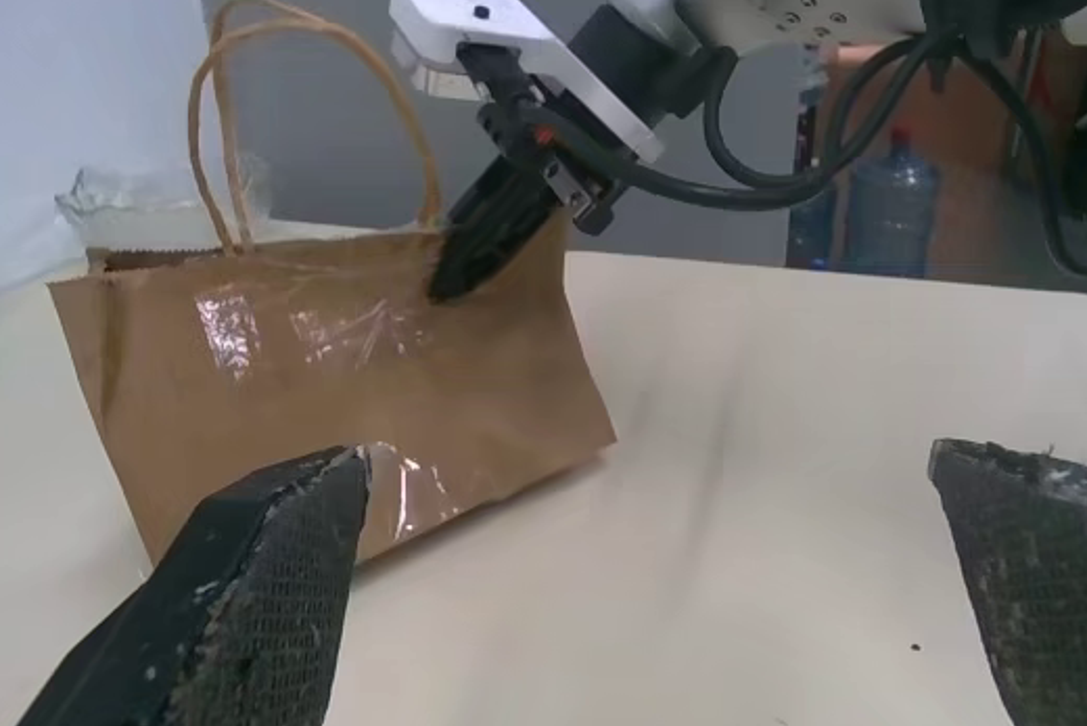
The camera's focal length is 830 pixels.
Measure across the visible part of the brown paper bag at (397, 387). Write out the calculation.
Physical span ≈ 20.4 cm
Edges: (104, 437), (582, 357)
Span in pixels = √((582 − 104)² + (437 − 357)²) = 485 px
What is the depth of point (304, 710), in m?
0.08
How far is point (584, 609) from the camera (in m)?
0.32
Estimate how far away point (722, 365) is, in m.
0.49
